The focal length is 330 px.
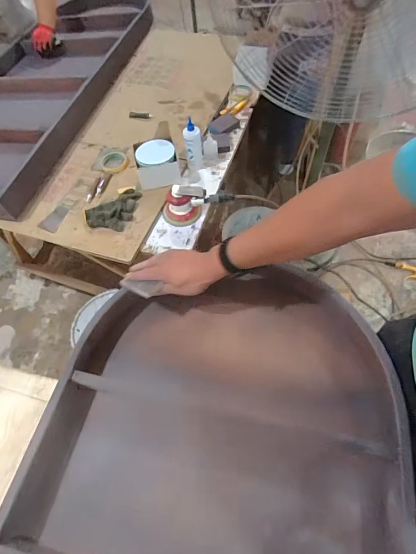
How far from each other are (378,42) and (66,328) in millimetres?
1903

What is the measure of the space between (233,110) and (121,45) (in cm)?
81.1

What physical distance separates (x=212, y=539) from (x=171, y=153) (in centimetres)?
94.4

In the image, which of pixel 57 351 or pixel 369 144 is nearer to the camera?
pixel 57 351

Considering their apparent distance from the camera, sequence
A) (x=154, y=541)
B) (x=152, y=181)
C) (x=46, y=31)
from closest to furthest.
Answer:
(x=154, y=541), (x=152, y=181), (x=46, y=31)

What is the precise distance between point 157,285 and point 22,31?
176.4cm

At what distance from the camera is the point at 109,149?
1207mm

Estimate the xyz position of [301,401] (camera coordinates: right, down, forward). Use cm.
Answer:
(17.1, 22.7, 61.0)

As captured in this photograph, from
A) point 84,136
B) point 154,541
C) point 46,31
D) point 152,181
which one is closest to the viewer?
point 154,541

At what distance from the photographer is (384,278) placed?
5.296ft

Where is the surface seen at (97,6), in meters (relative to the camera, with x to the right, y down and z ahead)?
(-0.584, -1.425, 1.703)

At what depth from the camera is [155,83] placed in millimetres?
1416

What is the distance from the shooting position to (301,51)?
51.57 inches

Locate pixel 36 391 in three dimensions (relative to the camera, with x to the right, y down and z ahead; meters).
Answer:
(-0.438, 0.291, 0.848)

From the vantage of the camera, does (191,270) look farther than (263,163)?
No

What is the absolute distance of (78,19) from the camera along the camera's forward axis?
1623 mm

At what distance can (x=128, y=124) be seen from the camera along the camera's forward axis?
1281mm

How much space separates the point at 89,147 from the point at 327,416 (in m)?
1.145

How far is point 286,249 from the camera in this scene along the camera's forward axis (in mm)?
531

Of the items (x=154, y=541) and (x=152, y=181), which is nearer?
(x=154, y=541)

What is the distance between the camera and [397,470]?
51.4 cm

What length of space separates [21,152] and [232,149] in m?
0.773

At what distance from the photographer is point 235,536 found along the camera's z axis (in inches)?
20.67
